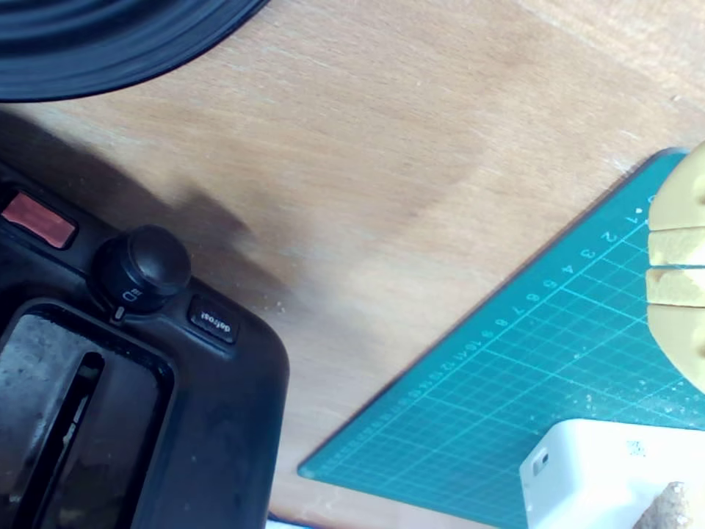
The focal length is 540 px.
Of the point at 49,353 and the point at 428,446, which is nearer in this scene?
the point at 49,353

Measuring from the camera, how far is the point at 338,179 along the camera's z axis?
0.263m

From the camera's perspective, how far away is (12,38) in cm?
20.9

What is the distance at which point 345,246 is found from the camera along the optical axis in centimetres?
29.6

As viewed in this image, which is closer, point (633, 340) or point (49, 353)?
point (49, 353)

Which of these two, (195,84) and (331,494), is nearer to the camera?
(195,84)

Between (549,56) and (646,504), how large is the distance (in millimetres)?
314

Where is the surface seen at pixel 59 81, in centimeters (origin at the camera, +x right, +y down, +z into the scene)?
(-11.5, -7.2, 21.8)

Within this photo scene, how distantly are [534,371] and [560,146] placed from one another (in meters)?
0.176

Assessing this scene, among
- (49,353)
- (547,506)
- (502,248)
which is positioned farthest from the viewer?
(547,506)

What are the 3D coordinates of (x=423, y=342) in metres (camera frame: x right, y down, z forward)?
(0.046, 0.051, 0.359)

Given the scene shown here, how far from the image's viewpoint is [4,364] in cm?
18.7

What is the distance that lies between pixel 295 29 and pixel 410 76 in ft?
0.159

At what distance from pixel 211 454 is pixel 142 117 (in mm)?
150

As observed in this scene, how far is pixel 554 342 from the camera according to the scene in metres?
0.343

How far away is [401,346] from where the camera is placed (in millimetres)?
363

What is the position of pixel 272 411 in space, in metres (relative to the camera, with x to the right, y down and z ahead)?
(-0.040, 0.074, 0.275)

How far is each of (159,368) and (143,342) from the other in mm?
14

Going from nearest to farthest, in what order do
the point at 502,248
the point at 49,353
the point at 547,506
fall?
the point at 49,353, the point at 502,248, the point at 547,506

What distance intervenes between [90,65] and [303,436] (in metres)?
0.346

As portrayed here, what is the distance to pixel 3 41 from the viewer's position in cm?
21.0

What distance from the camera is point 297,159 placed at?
0.256 meters

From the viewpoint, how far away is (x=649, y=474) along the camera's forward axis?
1.251 ft
